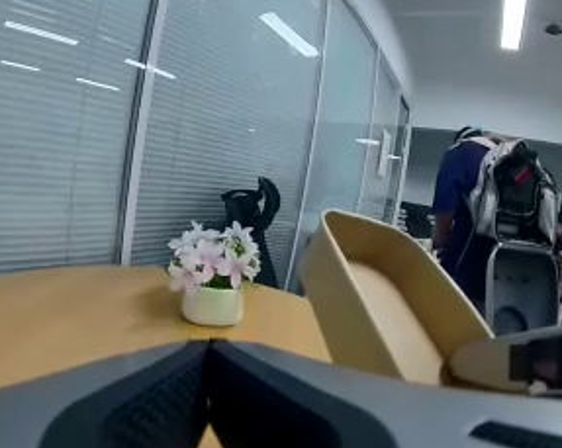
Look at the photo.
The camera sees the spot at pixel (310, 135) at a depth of 159.6 centimeters.
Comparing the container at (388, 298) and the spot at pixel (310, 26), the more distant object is the spot at pixel (310, 26).
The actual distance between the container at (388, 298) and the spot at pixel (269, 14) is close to 128.4 centimeters.
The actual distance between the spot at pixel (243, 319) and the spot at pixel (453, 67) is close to 451.5 centimeters.
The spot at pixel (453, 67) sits 362.6 centimeters from the camera.
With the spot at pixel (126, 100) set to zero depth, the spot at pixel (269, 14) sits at 41.1 centimeters.
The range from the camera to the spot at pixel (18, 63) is 43.3 centimeters.
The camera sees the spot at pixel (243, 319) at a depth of 60.8 centimeters.
